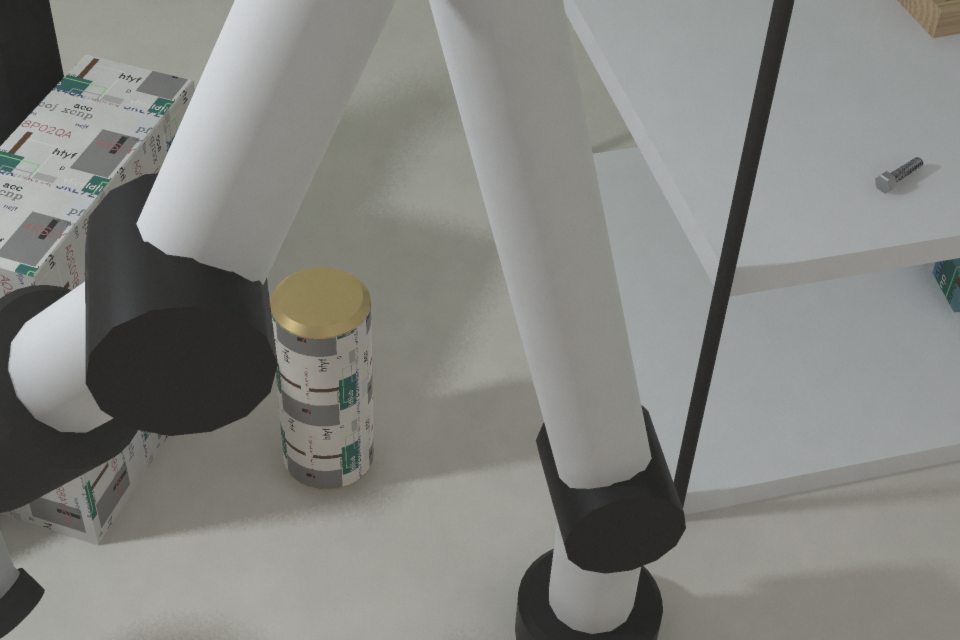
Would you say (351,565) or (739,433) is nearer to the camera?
(351,565)

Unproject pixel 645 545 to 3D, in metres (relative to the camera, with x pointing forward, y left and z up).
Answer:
(0.696, -0.077, -0.105)

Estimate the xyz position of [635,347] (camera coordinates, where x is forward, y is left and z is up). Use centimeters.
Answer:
(93.1, -9.7, -1.7)

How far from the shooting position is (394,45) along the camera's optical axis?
1178 millimetres

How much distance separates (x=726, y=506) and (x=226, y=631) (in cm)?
29.3

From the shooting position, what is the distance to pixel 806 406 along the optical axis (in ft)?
2.959

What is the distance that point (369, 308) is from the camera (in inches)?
30.93

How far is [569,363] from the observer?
611mm

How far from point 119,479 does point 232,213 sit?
423mm

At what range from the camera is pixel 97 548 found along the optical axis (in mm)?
829

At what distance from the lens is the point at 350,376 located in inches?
31.43

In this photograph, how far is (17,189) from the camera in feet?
2.380

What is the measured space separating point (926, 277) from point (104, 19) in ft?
2.174

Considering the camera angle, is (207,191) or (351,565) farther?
(351,565)

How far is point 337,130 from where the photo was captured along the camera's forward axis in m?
1.099

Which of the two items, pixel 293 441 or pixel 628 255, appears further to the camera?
pixel 628 255

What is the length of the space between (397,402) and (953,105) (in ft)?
1.202

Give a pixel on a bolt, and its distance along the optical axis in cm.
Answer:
[898,174], 77.1 cm
